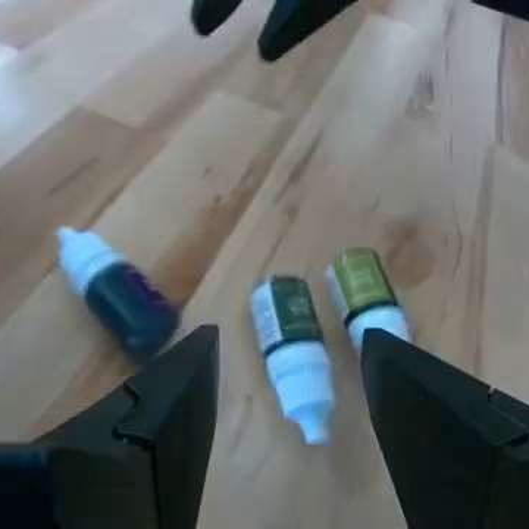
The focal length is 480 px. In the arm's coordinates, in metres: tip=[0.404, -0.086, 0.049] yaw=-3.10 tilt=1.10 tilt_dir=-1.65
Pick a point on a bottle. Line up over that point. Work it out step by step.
Bottle: pixel (127, 303)
Where the gripper would land: (261, 421)
Gap right in the image ≈ -0.043 m
Gap up in the image ≈ 0.025 m
Image right, in the arm's axes = (cos(yaw), sin(yaw)) = (cos(-3.10), sin(-3.10)) = (-0.999, -0.042)
Image up, in the arm's axes = (-sin(yaw), cos(yaw)) = (0.042, -0.999)
Move = gap right × image right + gap up × image up = -0.043 × (-0.999, -0.042) + 0.025 × (0.042, -0.999) = (0.044, -0.023) m
Target = tip + move = (0.404, -0.086) + (0.044, -0.023) = (0.448, -0.109) m
Length of the move = √(0.044² + (-0.023)²) = 0.050 m
Lined up to begin with (within 0.02 m)? 0.050 ≥ 0.02, so no
